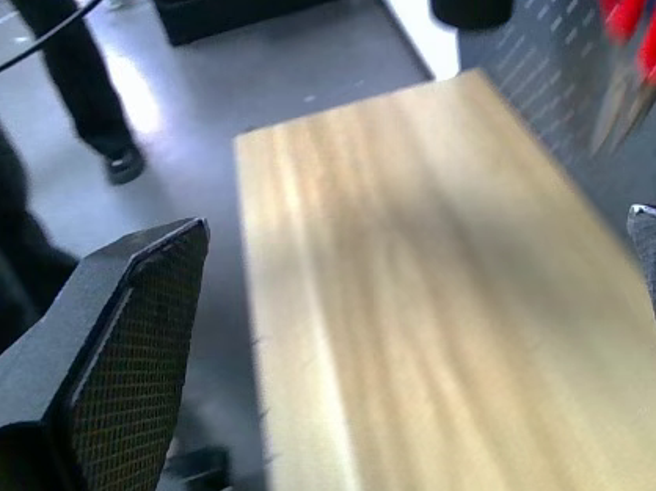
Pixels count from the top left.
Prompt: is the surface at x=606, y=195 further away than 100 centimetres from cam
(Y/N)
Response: N.

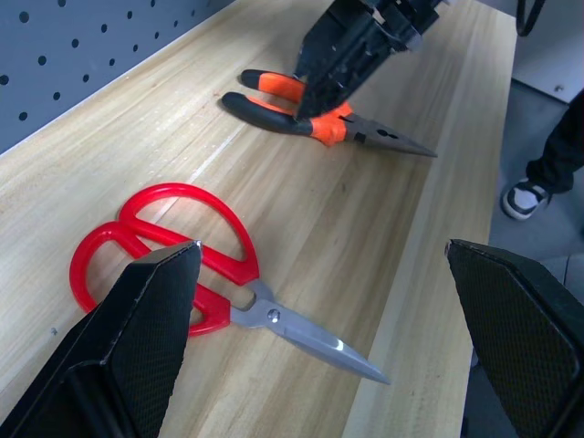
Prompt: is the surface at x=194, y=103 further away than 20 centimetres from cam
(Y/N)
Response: Y.

